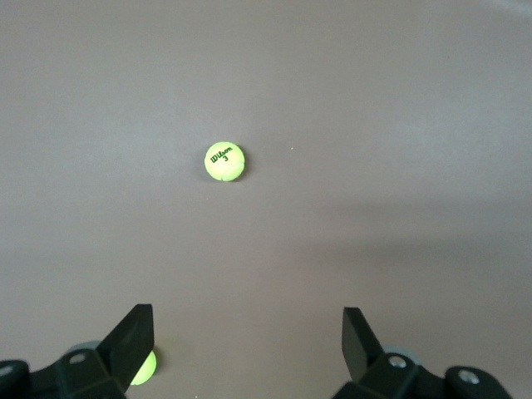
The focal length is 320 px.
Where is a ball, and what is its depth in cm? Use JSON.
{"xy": [225, 160], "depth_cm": 53.8}
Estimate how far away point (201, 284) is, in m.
0.622
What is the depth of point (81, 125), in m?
0.594
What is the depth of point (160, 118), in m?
0.591
